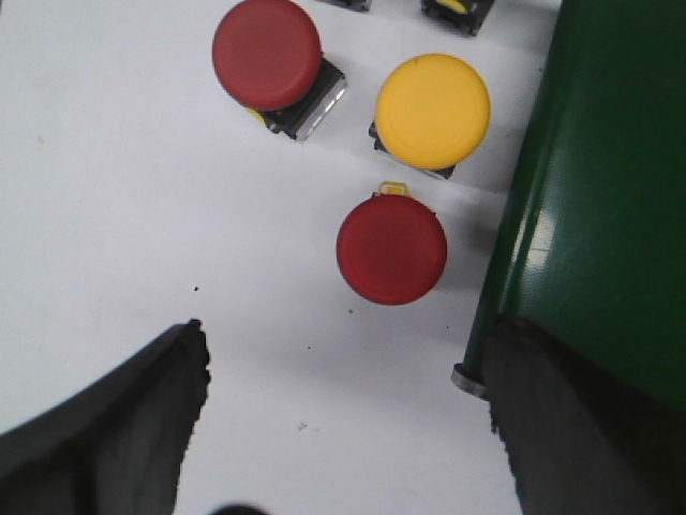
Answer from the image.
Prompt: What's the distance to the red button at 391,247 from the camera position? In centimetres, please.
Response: The camera is 18.0 centimetres from the red button at 391,247.

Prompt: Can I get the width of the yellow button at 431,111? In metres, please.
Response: Roughly 0.038 metres.

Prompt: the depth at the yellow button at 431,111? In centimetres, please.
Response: Somewhere near 17.7 centimetres.

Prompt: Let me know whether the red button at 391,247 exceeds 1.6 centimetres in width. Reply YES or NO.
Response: YES

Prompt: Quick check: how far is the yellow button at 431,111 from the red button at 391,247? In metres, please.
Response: I'd say 0.048 metres.

